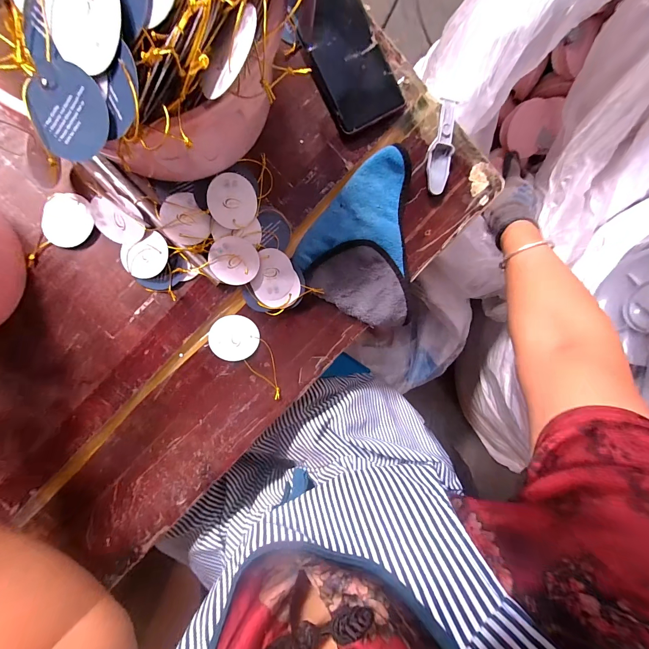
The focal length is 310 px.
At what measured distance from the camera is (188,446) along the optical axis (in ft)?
1.170

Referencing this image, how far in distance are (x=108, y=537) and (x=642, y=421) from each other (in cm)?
51.7

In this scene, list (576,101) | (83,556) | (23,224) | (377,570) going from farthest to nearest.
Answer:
(576,101)
(83,556)
(23,224)
(377,570)

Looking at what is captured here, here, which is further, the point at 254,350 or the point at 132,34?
the point at 254,350

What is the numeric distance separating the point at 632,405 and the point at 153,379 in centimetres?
44.3

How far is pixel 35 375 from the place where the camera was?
0.333m

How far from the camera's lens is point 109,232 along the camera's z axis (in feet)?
1.051

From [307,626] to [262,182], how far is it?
0.366 metres

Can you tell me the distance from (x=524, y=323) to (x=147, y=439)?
0.444m

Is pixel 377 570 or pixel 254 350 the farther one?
pixel 254 350

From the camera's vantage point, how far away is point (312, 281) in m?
0.339

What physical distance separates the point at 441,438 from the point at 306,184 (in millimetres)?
1052

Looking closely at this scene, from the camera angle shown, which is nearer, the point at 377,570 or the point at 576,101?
the point at 377,570

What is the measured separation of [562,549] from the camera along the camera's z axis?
0.174 metres

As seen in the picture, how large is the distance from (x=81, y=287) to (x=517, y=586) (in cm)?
43.4

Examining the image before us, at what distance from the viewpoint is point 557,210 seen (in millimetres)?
470

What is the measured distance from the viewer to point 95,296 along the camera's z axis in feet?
1.081

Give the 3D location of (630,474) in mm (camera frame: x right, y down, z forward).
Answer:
(184, 90, 189)

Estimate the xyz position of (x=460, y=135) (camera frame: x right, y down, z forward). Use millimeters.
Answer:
(155, -214, 356)

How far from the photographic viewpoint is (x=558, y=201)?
1.534ft

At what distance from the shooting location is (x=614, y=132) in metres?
0.415

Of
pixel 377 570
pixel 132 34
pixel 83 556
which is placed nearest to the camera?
pixel 132 34

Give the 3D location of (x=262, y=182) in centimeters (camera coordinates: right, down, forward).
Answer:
(-6.5, -15.1, 33.4)
